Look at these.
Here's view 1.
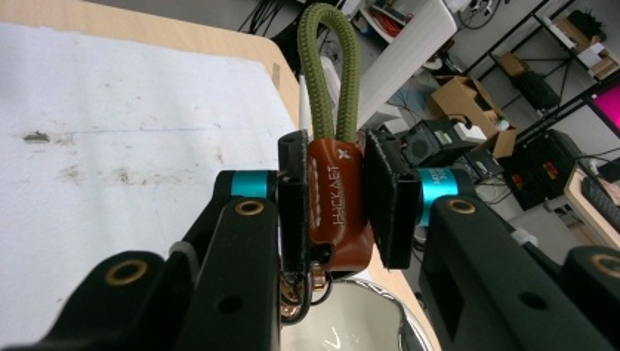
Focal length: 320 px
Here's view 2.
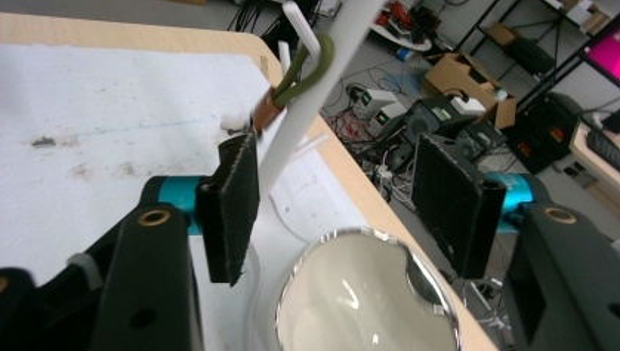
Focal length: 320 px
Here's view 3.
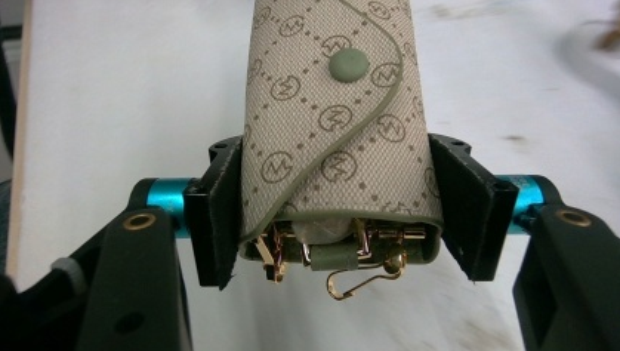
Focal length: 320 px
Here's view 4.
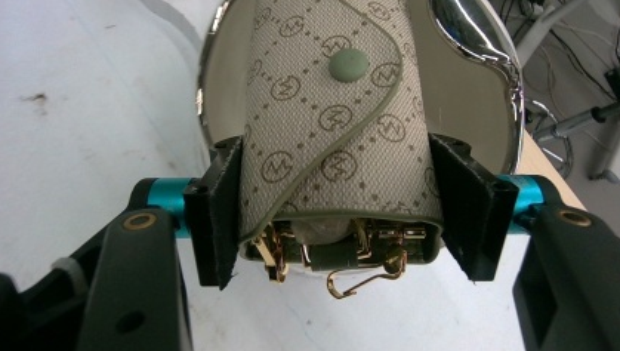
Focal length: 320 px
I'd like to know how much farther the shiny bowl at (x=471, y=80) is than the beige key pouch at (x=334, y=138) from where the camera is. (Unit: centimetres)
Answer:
3.1 cm
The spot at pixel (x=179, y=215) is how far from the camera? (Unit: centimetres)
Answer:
8.3 cm
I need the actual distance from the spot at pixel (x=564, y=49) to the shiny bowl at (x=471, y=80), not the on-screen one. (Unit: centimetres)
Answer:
203.0 cm
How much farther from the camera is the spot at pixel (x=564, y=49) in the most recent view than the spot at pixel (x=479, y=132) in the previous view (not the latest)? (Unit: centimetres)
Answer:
143.3 cm
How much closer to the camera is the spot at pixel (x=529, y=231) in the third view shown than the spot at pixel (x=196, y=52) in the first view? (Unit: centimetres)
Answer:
34.6 cm
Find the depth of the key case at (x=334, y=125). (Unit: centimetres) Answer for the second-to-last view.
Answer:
9.2 cm
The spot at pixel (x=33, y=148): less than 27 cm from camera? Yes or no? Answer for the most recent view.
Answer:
yes
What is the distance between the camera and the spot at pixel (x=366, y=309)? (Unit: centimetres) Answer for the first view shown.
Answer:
24.2 cm
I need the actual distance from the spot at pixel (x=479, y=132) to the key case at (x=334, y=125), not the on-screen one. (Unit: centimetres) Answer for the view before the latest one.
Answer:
13.2 cm
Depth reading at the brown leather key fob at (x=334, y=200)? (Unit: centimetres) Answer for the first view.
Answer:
10.4 cm
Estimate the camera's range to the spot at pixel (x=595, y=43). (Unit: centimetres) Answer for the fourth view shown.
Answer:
173.1 cm
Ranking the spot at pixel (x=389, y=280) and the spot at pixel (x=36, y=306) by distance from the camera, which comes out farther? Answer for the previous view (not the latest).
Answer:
the spot at pixel (x=389, y=280)
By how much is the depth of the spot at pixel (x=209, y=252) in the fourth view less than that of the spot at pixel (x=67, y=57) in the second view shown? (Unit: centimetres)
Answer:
26.9 cm
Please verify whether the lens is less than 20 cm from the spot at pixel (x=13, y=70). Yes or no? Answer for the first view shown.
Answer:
no
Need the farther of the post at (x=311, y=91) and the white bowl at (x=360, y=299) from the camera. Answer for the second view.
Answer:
the white bowl
